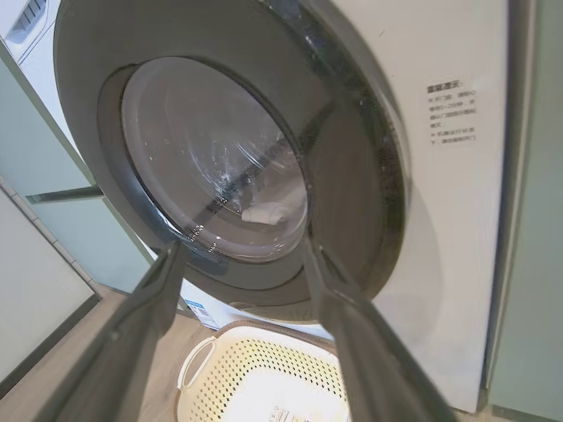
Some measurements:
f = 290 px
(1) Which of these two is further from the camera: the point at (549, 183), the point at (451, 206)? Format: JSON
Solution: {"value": "point at (451, 206)"}
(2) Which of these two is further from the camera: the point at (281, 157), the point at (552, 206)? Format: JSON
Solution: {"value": "point at (281, 157)"}
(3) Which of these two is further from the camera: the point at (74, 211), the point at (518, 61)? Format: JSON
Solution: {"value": "point at (74, 211)"}
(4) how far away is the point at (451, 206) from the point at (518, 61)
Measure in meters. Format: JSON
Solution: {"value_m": 0.109}
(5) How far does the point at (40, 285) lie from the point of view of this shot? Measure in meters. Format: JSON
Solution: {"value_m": 0.874}
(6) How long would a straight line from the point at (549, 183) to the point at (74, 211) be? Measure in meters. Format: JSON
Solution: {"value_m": 0.853}
